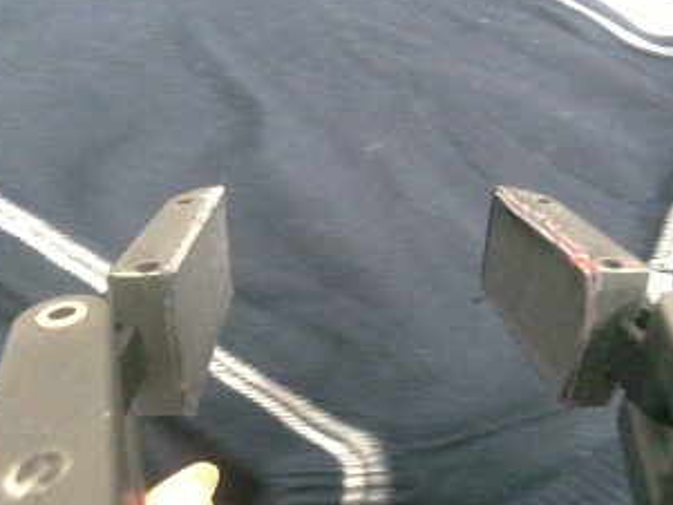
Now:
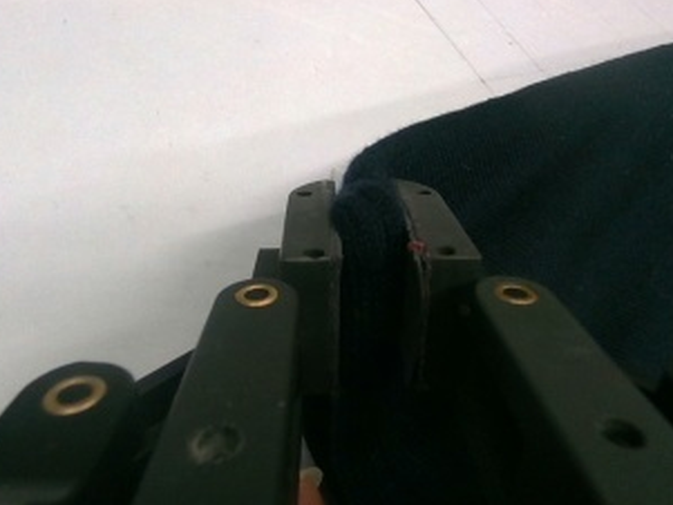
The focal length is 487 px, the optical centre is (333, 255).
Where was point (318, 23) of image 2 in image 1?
out of view
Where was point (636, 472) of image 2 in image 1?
on the gripper
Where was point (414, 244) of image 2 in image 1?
on the gripper
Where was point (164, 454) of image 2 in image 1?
on the gripper
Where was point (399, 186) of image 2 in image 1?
on the gripper
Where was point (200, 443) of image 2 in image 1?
on the gripper
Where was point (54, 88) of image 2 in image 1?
out of view
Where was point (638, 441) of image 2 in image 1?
on the gripper
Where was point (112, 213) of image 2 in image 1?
out of view
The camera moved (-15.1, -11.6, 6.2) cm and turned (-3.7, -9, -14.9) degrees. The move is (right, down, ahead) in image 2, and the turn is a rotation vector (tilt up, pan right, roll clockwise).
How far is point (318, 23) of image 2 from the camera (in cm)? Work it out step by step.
Match in image 1: out of view, so can't triangulate
Estimated depth ≈ 17.1 cm
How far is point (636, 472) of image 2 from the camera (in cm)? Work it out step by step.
Match in image 1: it moves with the camera, so can't triangulate
Estimated depth ≈ 4.7 cm
